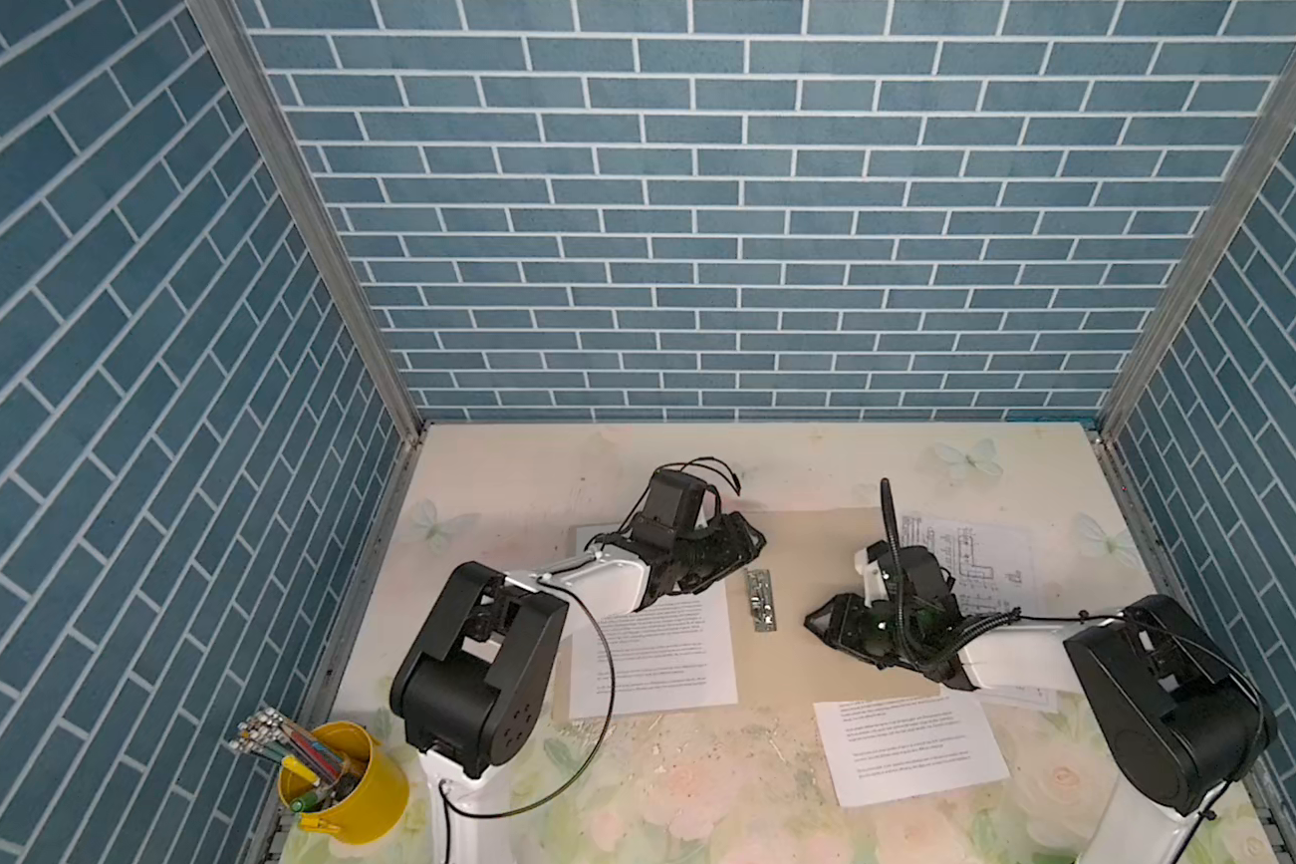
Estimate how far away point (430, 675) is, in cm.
52.9
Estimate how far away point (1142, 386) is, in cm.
120.3
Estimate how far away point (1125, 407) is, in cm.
125.1
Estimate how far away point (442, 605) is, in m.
0.548
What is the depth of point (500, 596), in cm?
57.3
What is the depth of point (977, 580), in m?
1.049
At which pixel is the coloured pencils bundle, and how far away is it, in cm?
(311, 772), 75.7 cm
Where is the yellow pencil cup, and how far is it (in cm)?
(349, 788), 73.9 cm
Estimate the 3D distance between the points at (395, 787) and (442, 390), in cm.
64.5
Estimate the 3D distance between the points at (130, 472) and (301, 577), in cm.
30.2
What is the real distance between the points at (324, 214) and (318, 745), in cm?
67.9
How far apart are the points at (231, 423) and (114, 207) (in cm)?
24.1
